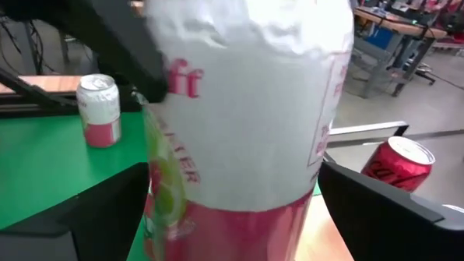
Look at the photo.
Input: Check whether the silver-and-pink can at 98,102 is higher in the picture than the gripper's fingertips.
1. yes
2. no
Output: 1.
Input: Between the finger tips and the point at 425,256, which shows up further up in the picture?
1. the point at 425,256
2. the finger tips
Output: 2.
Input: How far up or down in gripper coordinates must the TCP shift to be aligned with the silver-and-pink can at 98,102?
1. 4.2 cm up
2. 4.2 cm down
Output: 2.
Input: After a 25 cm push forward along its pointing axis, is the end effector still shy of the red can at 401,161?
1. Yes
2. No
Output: 2.
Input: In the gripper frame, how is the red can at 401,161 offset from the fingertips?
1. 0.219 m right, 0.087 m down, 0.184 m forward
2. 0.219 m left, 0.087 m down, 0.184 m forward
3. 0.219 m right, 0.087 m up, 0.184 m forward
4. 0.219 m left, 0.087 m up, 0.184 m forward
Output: 1.
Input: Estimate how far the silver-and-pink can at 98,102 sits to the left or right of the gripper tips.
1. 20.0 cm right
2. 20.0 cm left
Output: 2.
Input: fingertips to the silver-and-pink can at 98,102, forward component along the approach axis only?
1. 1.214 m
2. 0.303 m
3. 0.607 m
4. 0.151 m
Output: 2.
